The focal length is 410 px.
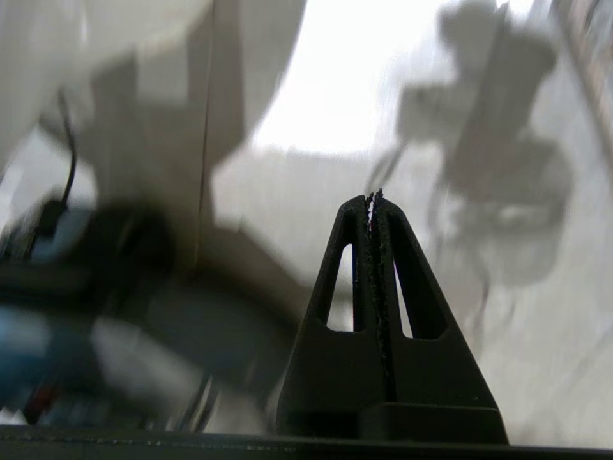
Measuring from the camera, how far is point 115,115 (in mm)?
547

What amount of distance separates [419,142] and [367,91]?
8.4 cm

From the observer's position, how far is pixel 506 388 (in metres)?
0.591

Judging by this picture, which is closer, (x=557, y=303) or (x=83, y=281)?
(x=83, y=281)

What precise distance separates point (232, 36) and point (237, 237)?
0.856 feet

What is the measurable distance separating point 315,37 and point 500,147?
238 millimetres

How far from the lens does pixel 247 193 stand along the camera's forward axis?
55.8cm

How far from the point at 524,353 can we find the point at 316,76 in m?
0.467

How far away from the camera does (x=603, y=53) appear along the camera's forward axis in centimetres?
34.6

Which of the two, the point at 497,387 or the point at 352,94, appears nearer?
the point at 352,94

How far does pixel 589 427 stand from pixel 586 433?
14 mm

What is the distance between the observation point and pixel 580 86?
1.305 ft

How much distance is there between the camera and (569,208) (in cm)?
46.5

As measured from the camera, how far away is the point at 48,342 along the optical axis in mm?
374

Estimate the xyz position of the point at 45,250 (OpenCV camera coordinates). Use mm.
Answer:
(-275, 22, 438)

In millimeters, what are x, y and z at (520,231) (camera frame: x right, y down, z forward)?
(264, 2, 493)

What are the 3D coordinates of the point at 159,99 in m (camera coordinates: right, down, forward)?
(-0.185, -0.164, 0.518)

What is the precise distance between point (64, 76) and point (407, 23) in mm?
437

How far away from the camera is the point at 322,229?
551 millimetres

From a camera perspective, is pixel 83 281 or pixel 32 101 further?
pixel 32 101

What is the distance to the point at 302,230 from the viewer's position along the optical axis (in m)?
0.560
